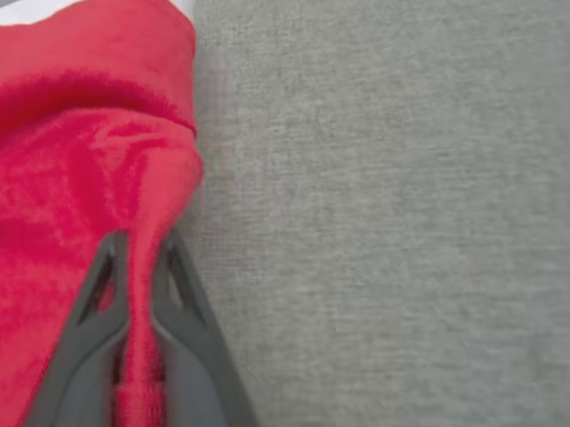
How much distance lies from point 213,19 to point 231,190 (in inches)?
3.17

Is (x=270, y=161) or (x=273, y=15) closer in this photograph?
(x=270, y=161)

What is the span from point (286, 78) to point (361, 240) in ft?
0.200

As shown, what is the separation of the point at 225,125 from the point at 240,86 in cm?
1.7

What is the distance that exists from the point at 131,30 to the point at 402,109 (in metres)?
0.075

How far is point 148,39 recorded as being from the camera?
0.431 ft

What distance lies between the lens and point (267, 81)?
163mm

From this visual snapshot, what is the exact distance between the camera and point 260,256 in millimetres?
127

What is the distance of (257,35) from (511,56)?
73mm

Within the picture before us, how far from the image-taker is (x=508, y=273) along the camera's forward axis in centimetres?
12.3

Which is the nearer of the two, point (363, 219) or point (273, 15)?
point (363, 219)

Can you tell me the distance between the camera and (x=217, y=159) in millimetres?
145

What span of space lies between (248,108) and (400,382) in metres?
0.085

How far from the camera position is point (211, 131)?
0.151 meters

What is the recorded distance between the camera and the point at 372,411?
10.8cm

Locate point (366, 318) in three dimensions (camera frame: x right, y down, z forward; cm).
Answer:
(1.6, 2.2, 11.8)

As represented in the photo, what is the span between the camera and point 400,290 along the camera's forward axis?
12.1 cm

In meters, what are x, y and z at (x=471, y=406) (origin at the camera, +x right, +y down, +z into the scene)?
(0.033, 0.035, 0.108)

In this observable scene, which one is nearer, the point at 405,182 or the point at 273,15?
the point at 405,182

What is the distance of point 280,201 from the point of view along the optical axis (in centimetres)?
13.6

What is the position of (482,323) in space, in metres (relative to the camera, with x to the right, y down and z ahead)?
(0.037, 0.022, 0.117)
